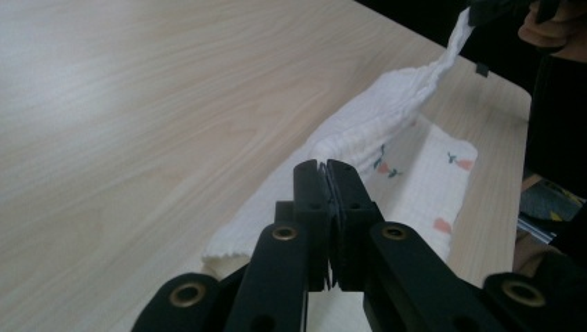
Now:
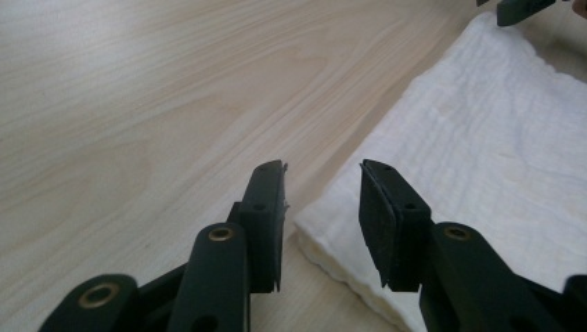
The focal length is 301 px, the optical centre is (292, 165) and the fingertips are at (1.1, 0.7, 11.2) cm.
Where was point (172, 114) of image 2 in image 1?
[123, 185]
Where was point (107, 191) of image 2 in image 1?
[65, 251]
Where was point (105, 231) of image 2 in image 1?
[62, 283]
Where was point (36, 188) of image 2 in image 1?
[6, 254]
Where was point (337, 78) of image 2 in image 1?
[263, 145]
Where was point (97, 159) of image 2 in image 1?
[59, 226]
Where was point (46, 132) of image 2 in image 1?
[17, 207]
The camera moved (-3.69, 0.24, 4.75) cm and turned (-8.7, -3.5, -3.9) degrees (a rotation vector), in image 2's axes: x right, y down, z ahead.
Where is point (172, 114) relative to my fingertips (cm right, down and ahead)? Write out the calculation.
Same point in image 1: (123, 185)
Lens distortion: small
Corrected for the turn = (123, 185) rotated by (8.7, 3.5, 3.9) degrees = (146, 129)
Disparity in x = 146 - 172 = -26 px
Pixels from centre = 146 - 292 = -146 px
Depth = (focal length · move right - pixels from centre · move ahead) / disparity = (301 · (-3.69) - (-146) · 4.75) / (-26) = (-1110.69 - (-693.5)) / (-26) = -417.19 / (-26) = 16.0 cm
Right of the camera = (x - centre x) · depth / focal length = (172 - 292) · 16.0 / 301 = -6.4 cm
Down from the camera = (y - centre y) · depth / focal length = (114 - 165) · 16.0 / 301 = -2.7 cm
From the fingertips = (right, down, depth) - fingertips = (-6.4, -2.7, 16.0) - (1.1, 0.7, 11.2) = (-7.5, -3.4, 4.8) cm
Between the fingers? no
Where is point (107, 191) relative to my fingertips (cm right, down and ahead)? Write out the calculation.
Same point in image 1: (65, 251)
Lens distortion: small, but the point shifts too little to triangulate reliably
Depth by eye ≈ 12.9 cm
Right of the camera = (x - centre x) · depth / focal length = (107 - 292) · 12.9 / 301 = -7.9 cm
Down from the camera = (y - centre y) · depth / focal length = (191 - 165) · 12.9 / 301 = 1.1 cm
From the fingertips = (right, down, depth) - fingertips = (-7.9, 1.1, 12.9) - (1.1, 0.7, 11.2) = (-9.0, 0.4, 1.7) cm
Between the fingers? no
